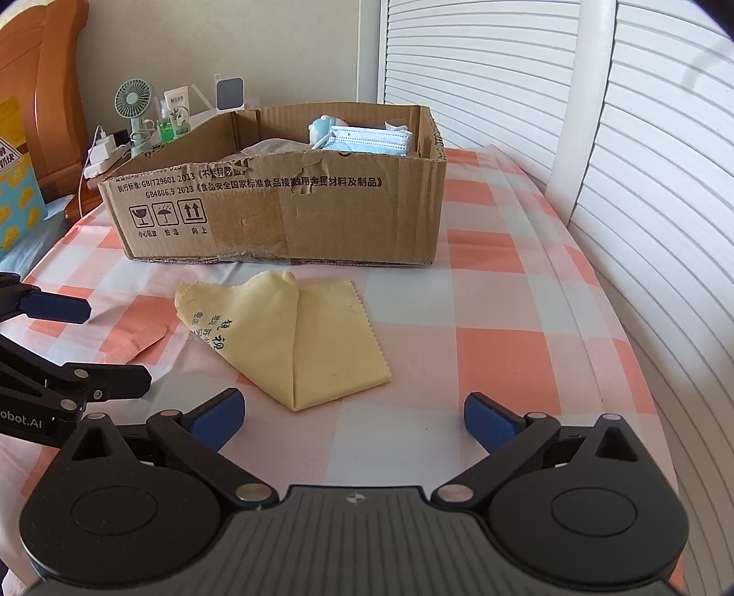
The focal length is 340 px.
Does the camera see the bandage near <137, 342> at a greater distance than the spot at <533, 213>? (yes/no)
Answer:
No
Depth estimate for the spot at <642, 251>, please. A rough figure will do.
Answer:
244 mm
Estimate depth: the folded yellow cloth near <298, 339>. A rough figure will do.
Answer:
183 mm
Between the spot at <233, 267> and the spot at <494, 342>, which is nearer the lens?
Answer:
The spot at <494, 342>
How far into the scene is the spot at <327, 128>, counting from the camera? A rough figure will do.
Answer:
346 mm
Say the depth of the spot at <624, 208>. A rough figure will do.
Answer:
255 mm
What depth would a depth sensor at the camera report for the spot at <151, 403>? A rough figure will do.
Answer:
152 mm
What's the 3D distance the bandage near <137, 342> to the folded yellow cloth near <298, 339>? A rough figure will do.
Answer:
106 mm
